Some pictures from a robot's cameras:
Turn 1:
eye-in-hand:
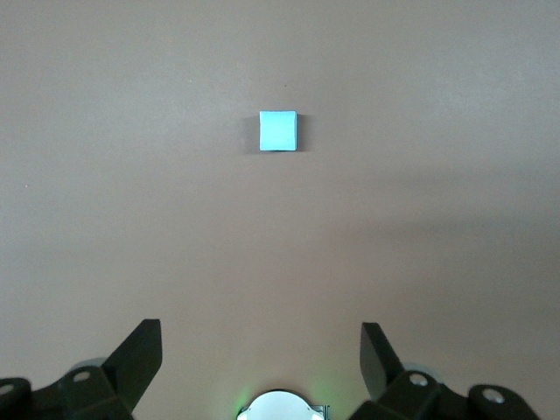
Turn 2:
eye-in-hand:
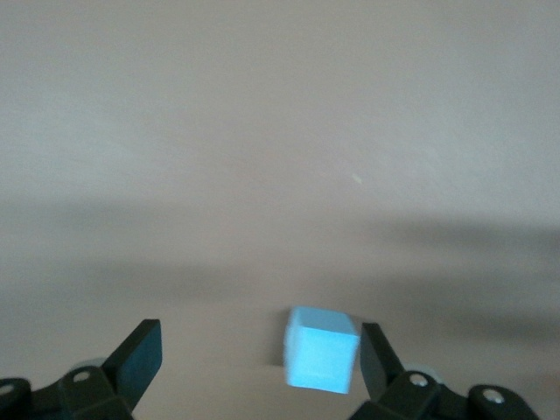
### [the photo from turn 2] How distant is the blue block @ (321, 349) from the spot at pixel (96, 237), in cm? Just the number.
26.2

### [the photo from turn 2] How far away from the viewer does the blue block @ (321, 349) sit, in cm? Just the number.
32.6

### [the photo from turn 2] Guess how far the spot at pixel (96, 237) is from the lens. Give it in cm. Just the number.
36.2

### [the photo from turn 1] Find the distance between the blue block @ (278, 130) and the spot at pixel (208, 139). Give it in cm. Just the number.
14.2

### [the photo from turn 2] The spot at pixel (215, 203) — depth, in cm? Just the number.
36.1

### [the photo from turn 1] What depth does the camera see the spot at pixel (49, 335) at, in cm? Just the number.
72.3

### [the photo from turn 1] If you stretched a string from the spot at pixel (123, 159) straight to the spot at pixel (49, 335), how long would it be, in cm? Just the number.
42.8

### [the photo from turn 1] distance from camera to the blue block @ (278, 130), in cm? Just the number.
54.7

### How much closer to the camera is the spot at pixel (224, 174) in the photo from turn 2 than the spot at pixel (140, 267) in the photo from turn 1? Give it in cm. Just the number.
31.6

